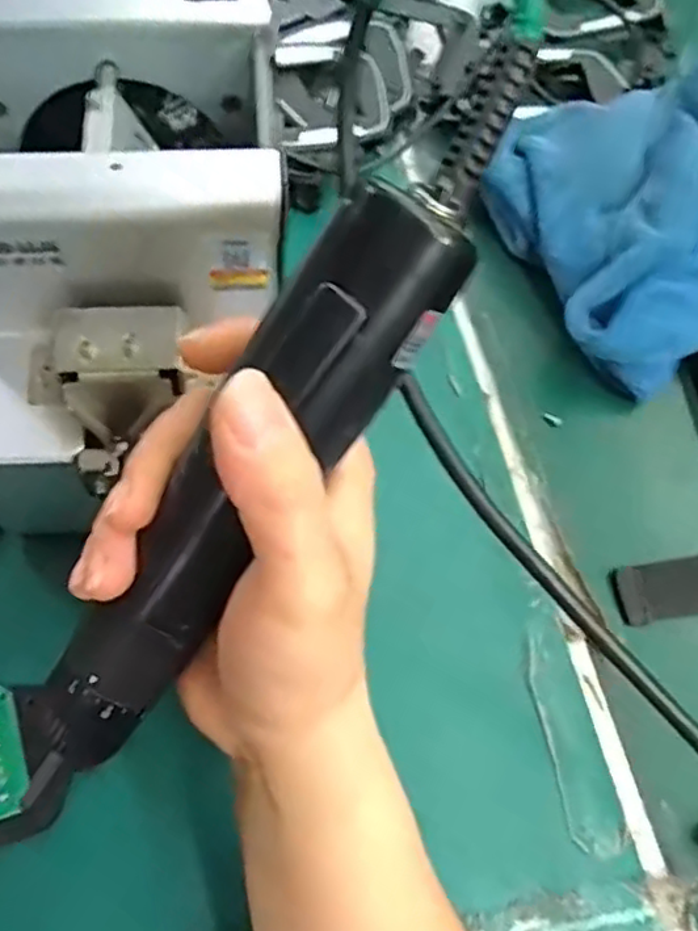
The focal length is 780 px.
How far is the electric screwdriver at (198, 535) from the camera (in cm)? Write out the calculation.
Edges: (430, 206), (56, 752)
Actual size parallel to the image plane: about 18.4 cm
Size in the image = sqrt((430 - 56)^2 + (752 - 206)^2) = 662 px
Distance = focal length * actual size / size in the image = 780 * 18.4 / 662 = 21.7 cm
